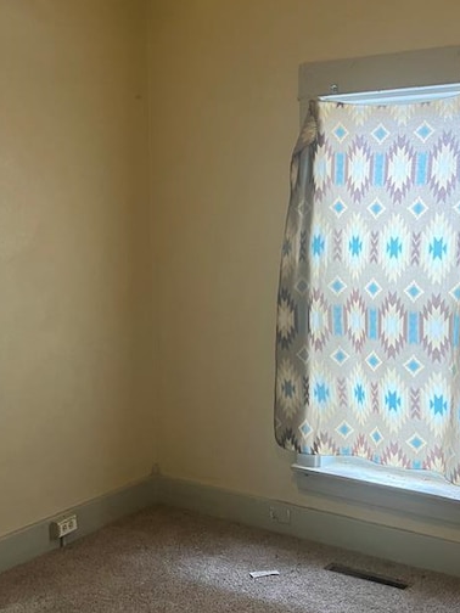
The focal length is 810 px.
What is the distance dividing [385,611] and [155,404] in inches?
64.5

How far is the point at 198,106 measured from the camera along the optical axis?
3802mm

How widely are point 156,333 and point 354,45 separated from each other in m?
1.67

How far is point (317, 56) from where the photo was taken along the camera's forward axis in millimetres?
3419

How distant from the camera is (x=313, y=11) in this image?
342cm

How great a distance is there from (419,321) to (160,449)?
1.60 m

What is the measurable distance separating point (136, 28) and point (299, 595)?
8.76ft

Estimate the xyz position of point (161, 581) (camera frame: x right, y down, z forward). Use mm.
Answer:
(-277, 1110, 3212)

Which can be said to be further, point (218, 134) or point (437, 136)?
point (218, 134)

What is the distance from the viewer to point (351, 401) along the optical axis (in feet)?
11.1

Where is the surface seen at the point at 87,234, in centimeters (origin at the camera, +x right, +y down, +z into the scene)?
(-65, -33, 369)

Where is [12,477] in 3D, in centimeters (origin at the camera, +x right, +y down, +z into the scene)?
(-91, 72, 338)

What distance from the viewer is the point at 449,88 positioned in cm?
310

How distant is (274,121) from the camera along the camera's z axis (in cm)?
357

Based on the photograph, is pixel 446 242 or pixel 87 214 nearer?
pixel 446 242

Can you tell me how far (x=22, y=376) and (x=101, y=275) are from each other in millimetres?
636

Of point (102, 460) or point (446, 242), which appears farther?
point (102, 460)

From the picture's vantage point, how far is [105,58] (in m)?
3.74

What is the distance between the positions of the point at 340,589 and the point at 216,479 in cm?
98

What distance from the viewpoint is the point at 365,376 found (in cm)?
335

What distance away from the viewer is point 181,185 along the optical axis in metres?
3.89
